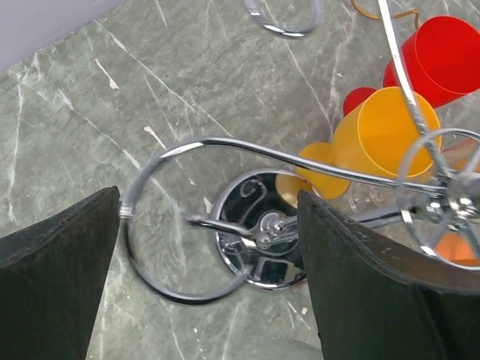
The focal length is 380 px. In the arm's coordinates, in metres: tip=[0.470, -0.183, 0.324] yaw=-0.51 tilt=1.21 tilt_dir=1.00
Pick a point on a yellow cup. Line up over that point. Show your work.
Yellow cup: pixel (377, 134)
Where the gripper would land: (177, 249)
Error right in the picture ≈ 0.203 m
Error up in the picture ≈ 0.117 m
Picture right, in the arm's axes = (cos(yaw), sin(yaw)) = (cos(-0.51), sin(-0.51)) = (0.873, -0.488)
Picture up, in the arm's axes = (-sin(yaw), cos(yaw)) = (0.488, 0.873)
Move = error right × picture right + error up × picture up = 0.203 × (0.873, -0.488) + 0.117 × (0.488, 0.873) = (0.234, 0.003) m
Target = tip + move = (0.470, -0.183) + (0.234, 0.003) = (0.704, -0.180) m
Distance to move = √(0.234² + 0.003²) = 0.234 m
Lined up before the move (within 0.02 m)? 0.234 ≥ 0.02, so no
